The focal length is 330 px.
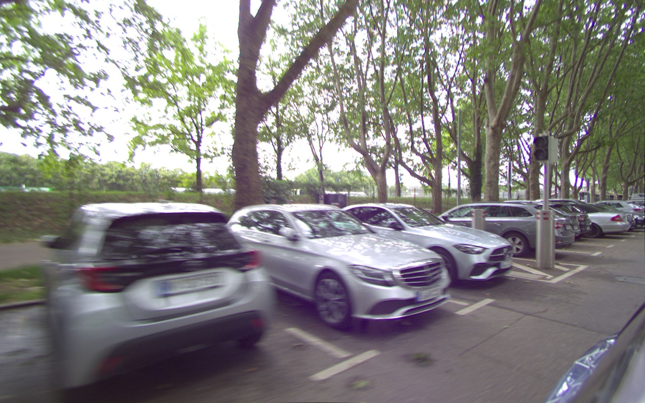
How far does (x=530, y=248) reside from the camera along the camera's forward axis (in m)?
8.95

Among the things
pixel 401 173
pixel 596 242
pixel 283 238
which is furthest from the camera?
pixel 401 173

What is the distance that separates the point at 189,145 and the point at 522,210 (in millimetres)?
22764

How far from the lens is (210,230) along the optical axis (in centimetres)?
336

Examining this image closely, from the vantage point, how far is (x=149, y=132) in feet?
85.7

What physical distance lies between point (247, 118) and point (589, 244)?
1156 centimetres

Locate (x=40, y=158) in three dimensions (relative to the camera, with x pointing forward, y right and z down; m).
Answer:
(22.23, -18.53, -2.55)

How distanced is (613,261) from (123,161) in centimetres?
2774

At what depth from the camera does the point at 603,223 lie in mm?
13440

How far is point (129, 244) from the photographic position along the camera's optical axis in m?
3.68

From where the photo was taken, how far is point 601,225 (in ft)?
44.8

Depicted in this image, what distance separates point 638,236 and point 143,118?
3273 centimetres

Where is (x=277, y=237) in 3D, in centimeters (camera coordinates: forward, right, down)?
(511, -63, 59)

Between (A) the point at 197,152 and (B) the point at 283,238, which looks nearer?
(B) the point at 283,238

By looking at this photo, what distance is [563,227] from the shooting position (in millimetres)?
8518

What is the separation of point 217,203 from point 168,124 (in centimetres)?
2382

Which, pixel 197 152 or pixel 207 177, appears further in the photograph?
pixel 197 152

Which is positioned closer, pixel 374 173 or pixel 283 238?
pixel 283 238

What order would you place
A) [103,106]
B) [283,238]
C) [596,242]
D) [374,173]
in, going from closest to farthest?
[283,238] < [596,242] < [103,106] < [374,173]

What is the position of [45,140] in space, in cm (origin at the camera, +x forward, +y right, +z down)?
(2131, -1744, -354)

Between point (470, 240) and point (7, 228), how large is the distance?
16.3 metres

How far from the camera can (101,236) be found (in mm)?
2614

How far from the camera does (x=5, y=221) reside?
12.3 meters
